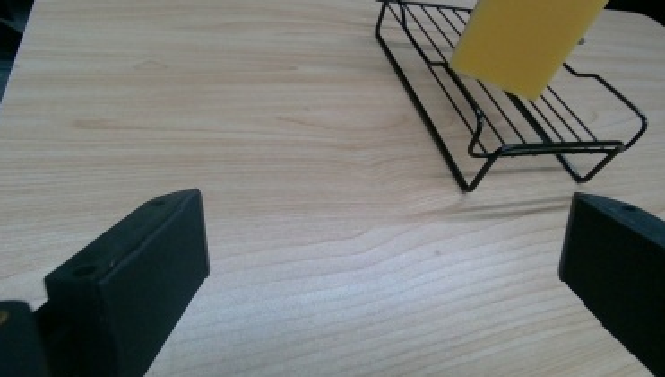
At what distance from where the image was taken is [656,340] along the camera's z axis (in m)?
0.07

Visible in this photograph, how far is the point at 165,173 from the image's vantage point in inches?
8.56

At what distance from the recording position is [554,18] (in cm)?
23.9

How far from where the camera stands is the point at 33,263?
0.17 m

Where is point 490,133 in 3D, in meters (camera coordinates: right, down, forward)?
(0.126, -0.044, 0.307)

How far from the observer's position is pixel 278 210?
0.716ft

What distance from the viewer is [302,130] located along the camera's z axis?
0.26 metres

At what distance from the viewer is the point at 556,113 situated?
34.6 centimetres

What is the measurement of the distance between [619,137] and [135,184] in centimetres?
39.7

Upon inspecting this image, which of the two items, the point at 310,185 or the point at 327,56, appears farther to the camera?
the point at 327,56

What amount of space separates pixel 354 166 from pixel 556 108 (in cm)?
22.9

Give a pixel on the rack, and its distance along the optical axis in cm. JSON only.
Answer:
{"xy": [511, 110], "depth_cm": 33.5}

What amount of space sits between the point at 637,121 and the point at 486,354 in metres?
0.33

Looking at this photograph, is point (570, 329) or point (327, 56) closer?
point (570, 329)

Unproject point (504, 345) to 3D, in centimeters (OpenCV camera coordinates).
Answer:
(8.7, 8.0, 19.5)

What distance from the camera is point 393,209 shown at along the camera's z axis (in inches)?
9.30

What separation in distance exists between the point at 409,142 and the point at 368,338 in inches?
5.72

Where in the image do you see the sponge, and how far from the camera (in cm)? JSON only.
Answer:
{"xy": [533, 24], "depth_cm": 24.5}

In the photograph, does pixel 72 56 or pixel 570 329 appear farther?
pixel 72 56
